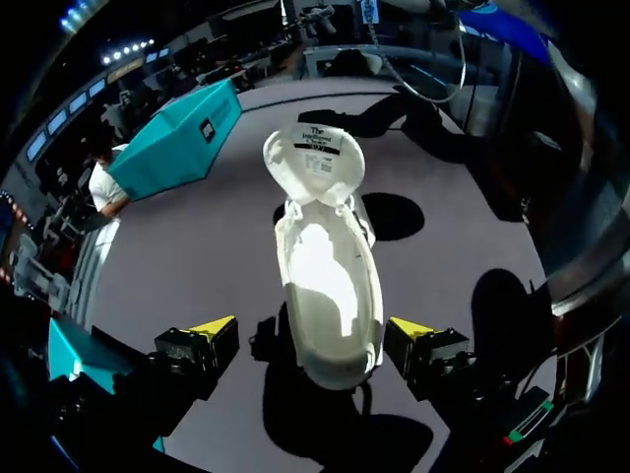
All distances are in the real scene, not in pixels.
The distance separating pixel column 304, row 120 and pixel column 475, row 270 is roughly 50 cm.
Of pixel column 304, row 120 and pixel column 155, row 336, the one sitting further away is pixel column 304, row 120.
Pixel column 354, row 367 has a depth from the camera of 11 cm.
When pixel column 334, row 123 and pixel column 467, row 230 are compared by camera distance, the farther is pixel column 334, row 123.
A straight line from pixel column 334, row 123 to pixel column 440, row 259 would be 39 cm long.
